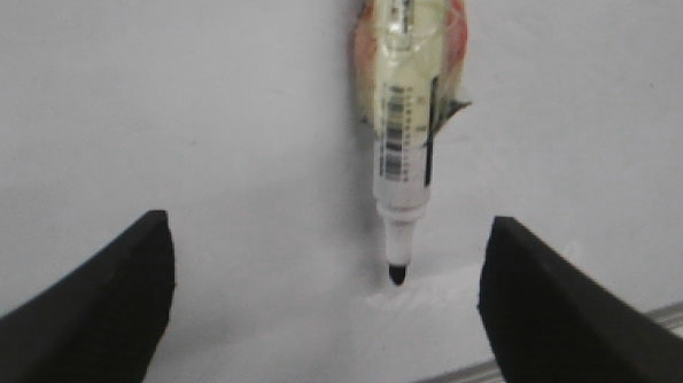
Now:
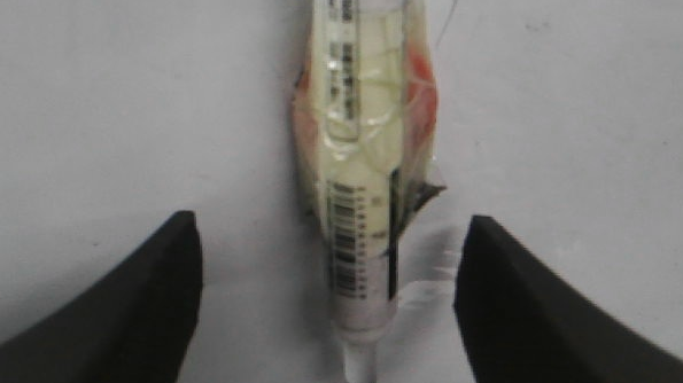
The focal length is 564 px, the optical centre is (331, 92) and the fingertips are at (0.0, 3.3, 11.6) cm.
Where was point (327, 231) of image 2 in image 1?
[380, 128]
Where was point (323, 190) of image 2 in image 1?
[378, 94]
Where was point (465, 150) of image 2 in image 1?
[487, 82]
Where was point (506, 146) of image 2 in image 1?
[520, 80]
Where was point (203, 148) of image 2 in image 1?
[280, 69]
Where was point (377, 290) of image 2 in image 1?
[416, 175]
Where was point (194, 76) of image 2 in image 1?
[277, 10]
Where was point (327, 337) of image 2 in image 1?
[371, 231]
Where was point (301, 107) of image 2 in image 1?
[363, 32]
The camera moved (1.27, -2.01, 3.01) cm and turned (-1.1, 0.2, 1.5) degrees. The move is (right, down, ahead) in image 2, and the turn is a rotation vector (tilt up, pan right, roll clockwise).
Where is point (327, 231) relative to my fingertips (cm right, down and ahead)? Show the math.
Match in image 1: (380, 128)
Lens distortion: small
Without the rotation = (380, 128) rotated by (1.1, -0.2, -1.5) degrees = (379, 116)
Parallax in y = 116 - 231 = -115 px
Pixels from centre = 116 - 92 = 24 px
Depth = (focal length * move down - pixels from centre * move ahead) / parallax = (564 * (-2.01) - 24 * 3.01) / (-115) = (-1133.64 - 72.24) / (-115) = -1205.88 / (-115) = 10.5 cm
Right of the camera = (x - centre x) * depth / focal length = (327 - 331) * 10.5 / 564 = -0.1 cm
Down from the camera = (y - centre y) * depth / focal length = (231 - 92) * 10.5 / 564 = 2.6 cm
Offset = (right, down, depth) - fingertips = (-0.1, 2.6, 10.5) - (0.0, 3.3, 11.6) = (-0.1, -0.7, -1.1) cm
If I closed now, would that point be between the fingertips? maybe
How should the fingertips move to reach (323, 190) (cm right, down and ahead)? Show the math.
Match in image 1: (378, 94)
Lens distortion: small
Without the rotation = (378, 94) rotated by (1.1, -0.2, -1.5) degrees = (376, 82)
Parallax in y = 82 - 190 = -108 px
Pixels from centre = 82 - 92 = -10 px
Depth = (focal length * move down - pixels from centre * move ahead) / parallax = (564 * (-2.01) - (-10) * 3.01) / (-108) = (-1133.64 - (-30.1)) / (-108) = -1103.54 / (-108) = 10.2 cm
Right of the camera = (x - centre x) * depth / focal length = (323 - 331) * 10.2 / 564 = -0.1 cm
Down from the camera = (y - centre y) * depth / focal length = (190 - 92) * 10.2 / 564 = 1.8 cm
Offset = (right, down, depth) - fingertips = (-0.1, 1.8, 10.2) - (0.0, 3.3, 11.6) = (-0.1, -1.5, -1.4) cm
If I closed now, would that point be between the fingertips? no
